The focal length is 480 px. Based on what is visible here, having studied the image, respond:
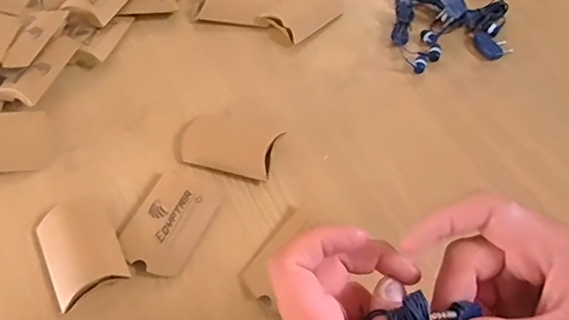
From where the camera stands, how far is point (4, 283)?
37.5 cm

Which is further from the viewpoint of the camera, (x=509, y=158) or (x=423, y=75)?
(x=423, y=75)

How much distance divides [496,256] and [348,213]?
0.595 feet

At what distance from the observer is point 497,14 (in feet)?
1.735

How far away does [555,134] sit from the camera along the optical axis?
455 mm

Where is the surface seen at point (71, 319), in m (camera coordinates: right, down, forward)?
(-0.159, 0.120, 0.358)

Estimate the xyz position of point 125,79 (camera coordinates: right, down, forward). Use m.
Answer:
(-0.164, -0.083, 0.491)

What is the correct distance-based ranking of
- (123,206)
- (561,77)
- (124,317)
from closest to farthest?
(124,317)
(123,206)
(561,77)

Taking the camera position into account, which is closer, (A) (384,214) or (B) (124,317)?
(B) (124,317)

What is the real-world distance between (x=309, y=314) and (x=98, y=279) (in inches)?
8.60

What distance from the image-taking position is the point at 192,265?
1.239 feet

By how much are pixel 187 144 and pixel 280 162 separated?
0.293ft

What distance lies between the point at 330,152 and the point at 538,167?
19.1 centimetres

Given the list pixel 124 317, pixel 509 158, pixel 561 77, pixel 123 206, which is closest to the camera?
pixel 124 317

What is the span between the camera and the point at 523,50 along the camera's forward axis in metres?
0.507

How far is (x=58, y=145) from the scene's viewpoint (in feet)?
1.435

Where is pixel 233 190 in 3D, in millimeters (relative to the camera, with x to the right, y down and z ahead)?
(-45, 27, 420)

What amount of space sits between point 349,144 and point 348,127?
2.0 centimetres

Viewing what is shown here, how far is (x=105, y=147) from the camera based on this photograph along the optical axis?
0.441 m

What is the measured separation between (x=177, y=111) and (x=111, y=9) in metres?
0.150

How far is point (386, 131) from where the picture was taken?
0.456 meters

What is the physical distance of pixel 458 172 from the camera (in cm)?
43.4

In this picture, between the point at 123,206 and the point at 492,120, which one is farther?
the point at 492,120
